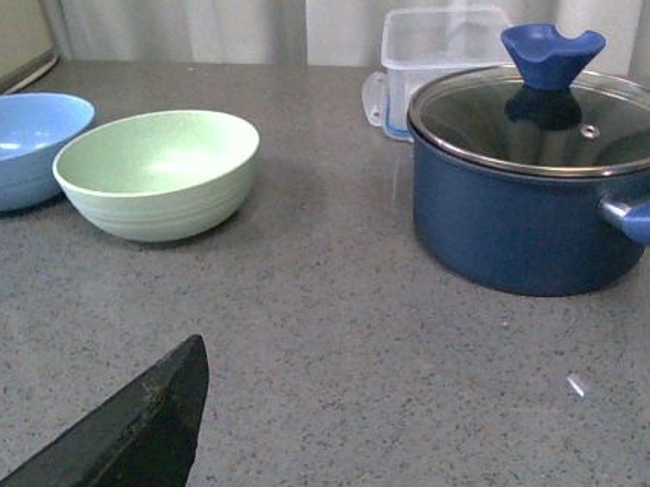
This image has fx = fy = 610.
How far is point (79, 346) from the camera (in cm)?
33.2
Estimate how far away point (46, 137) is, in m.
0.52
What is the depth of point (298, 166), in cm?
51.9
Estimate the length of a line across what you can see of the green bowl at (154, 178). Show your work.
Real size ≈ 12.8 cm
Edge pixels: (55, 175), (254, 175)
Apparent size = 254 − 55 = 199 px
